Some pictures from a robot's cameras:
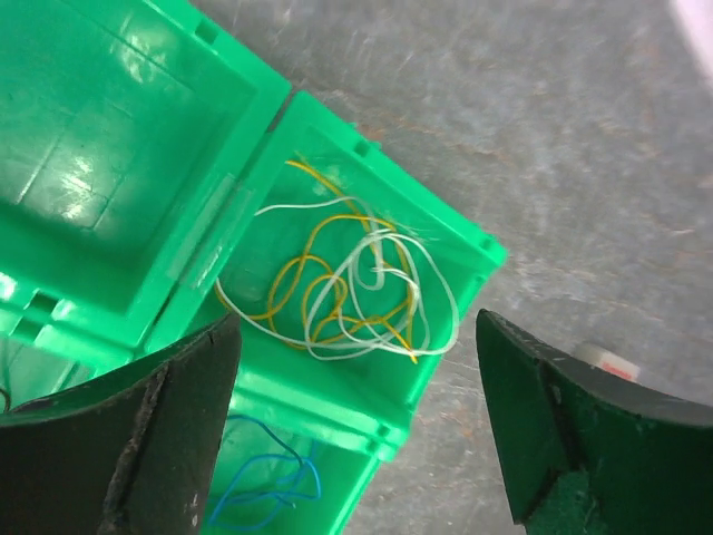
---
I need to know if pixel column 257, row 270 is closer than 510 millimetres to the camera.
yes
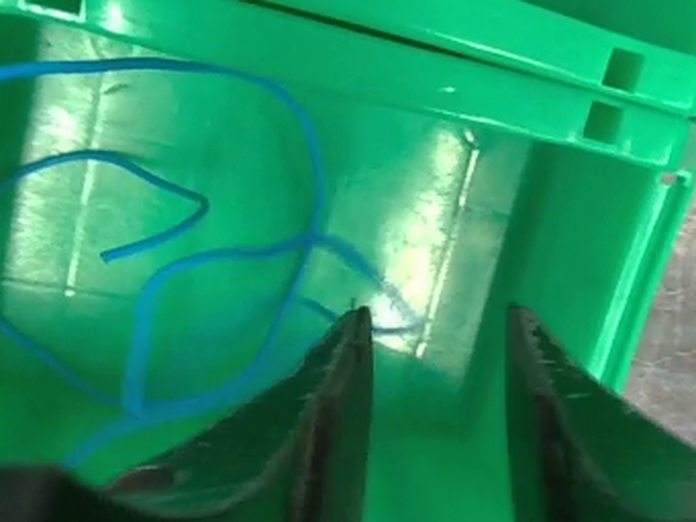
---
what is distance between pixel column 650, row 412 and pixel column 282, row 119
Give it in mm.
151 millimetres
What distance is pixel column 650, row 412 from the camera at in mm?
253 millimetres
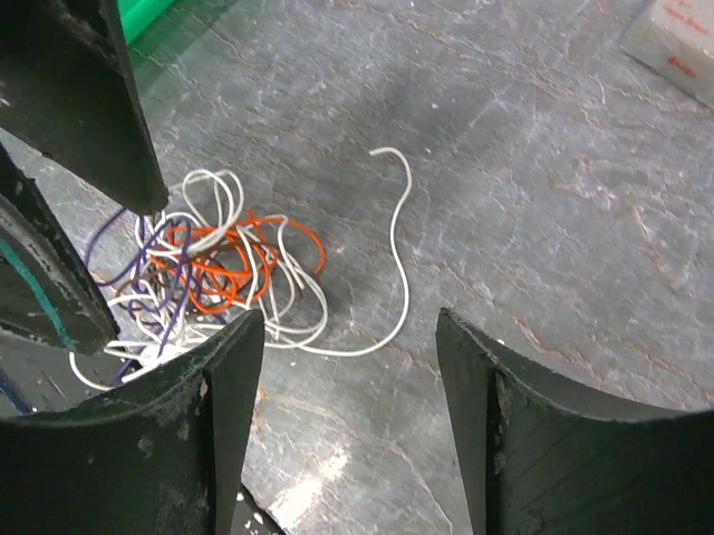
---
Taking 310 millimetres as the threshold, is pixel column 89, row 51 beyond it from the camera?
no
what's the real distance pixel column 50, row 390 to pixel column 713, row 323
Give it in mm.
356 millimetres
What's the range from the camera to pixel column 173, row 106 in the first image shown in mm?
220 millimetres
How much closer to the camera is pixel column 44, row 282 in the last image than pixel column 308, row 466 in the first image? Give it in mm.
200 millimetres
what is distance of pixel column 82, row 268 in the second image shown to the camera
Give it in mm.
207 millimetres
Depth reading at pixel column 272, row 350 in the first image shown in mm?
232 millimetres
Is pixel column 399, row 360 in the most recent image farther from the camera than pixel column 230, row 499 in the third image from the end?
no
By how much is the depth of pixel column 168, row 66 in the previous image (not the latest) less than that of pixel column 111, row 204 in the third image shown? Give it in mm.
57 millimetres
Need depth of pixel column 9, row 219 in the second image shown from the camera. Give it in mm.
200 millimetres
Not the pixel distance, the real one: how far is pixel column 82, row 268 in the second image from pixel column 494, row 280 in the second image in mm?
108 millimetres
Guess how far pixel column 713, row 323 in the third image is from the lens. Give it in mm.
224 millimetres
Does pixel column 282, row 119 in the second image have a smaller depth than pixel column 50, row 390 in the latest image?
yes
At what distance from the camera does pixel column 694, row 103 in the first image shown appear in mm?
415 millimetres
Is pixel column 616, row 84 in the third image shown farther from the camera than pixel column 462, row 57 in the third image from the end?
no
